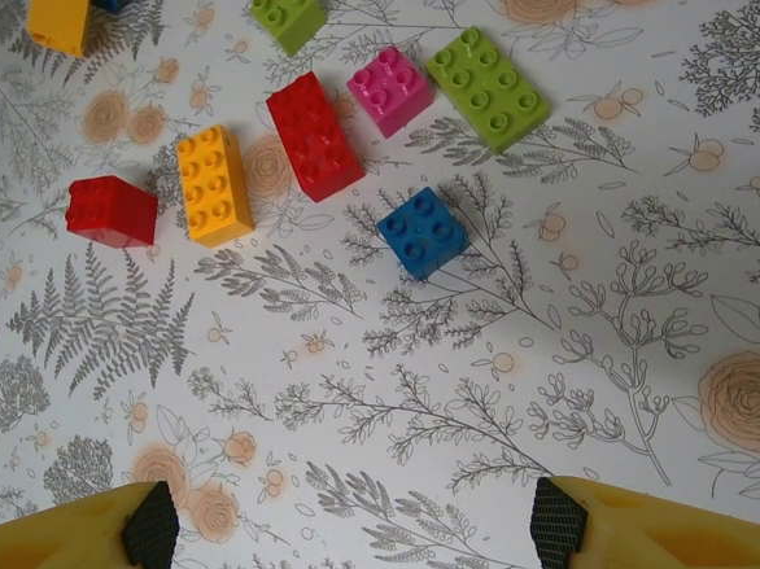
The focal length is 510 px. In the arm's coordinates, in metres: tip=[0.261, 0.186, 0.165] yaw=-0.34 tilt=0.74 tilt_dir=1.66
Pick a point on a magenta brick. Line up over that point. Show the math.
Magenta brick: pixel (389, 87)
Where the gripper would land: (469, 454)
Error right in the image ≈ -0.023 m
Error up in the image ≈ 0.183 m
Image right, in the arm's axes = (cos(yaw), sin(yaw)) = (cos(-0.34), sin(-0.34)) = (0.943, -0.333)
Image up, in the arm's axes = (-sin(yaw), cos(yaw)) = (0.333, 0.943)
Move = error right × image right + error up × image up = -0.023 × (0.943, -0.333) + 0.183 × (0.333, 0.943) = (0.039, 0.180) m
Target = tip + move = (0.261, 0.186) + (0.039, 0.180) = (0.300, 0.366) m
Distance to move = √(0.039² + 0.180²) = 0.184 m
Already lined up (within 0.02 m)? 0.184 ≥ 0.02, so no
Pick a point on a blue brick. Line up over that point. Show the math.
Blue brick: pixel (420, 232)
Where the gripper would land: (469, 454)
Error right in the image ≈ -0.013 m
Error up in the image ≈ 0.103 m
Image right, in the arm's axes = (cos(yaw), sin(yaw)) = (cos(-0.34), sin(-0.34)) = (0.943, -0.333)
Image up, in the arm's axes = (-sin(yaw), cos(yaw)) = (0.333, 0.943)
Move = error right × image right + error up × image up = -0.013 × (0.943, -0.333) + 0.103 × (0.333, 0.943) = (0.022, 0.101) m
Target = tip + move = (0.261, 0.186) + (0.022, 0.101) = (0.283, 0.287) m
Distance to move = √(0.022² + 0.101²) = 0.103 m
Already lined up (within 0.02 m)? 0.103 ≥ 0.02, so no
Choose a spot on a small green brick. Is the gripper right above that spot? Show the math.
Small green brick: pixel (479, 78)
Where the gripper would land: (469, 454)
Error right in the image ≈ 0.021 m
Error up in the image ≈ 0.181 m
Image right, in the arm's axes = (cos(yaw), sin(yaw)) = (cos(-0.34), sin(-0.34)) = (0.943, -0.333)
Image up, in the arm's axes = (-sin(yaw), cos(yaw)) = (0.333, 0.943)
Move = error right × image right + error up × image up = 0.021 × (0.943, -0.333) + 0.181 × (0.333, 0.943) = (0.080, 0.164) m
Target = tip + move = (0.261, 0.186) + (0.080, 0.164) = (0.341, 0.350) m
Distance to move = √(0.080² + 0.164²) = 0.182 m
Lined up (within 0.02 m)? 0.182 ≥ 0.02, so no
